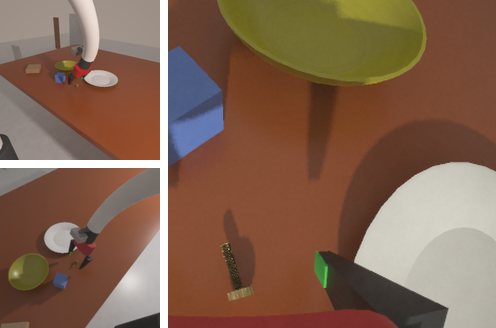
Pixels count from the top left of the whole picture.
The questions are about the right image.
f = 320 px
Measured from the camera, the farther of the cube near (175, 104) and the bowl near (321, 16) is the bowl.
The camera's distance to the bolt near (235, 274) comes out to 158mm.
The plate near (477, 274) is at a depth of 208mm.
